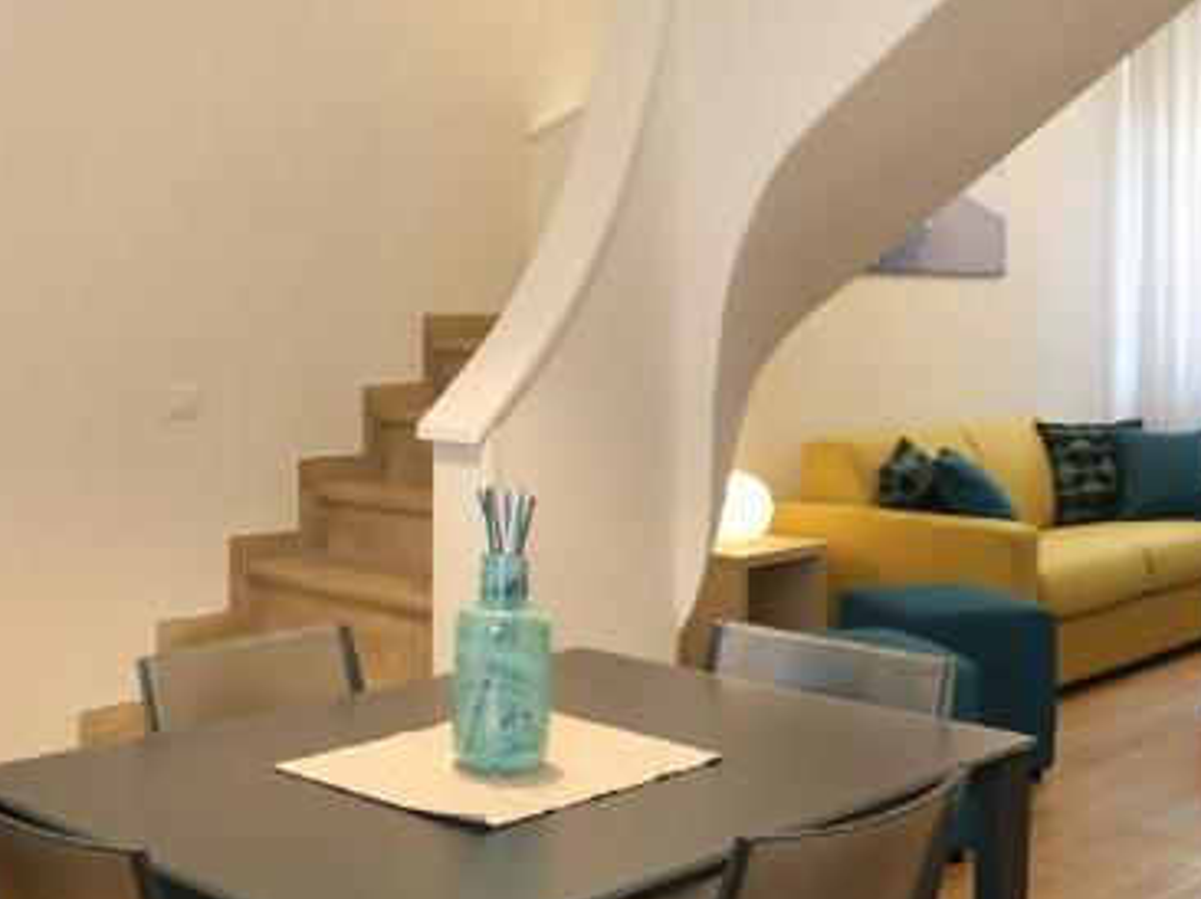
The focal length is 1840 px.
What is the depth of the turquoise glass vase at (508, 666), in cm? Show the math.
Edges: (505, 553), (498, 780)
Physical span ≈ 27.3 cm
Span in pixels = sqrt((505 - 498)^2 + (780 - 553)^2) = 227 px
Depth = focal length * physical span / span in pixels = 1840 * 27.3 / 227 = 221.3 cm
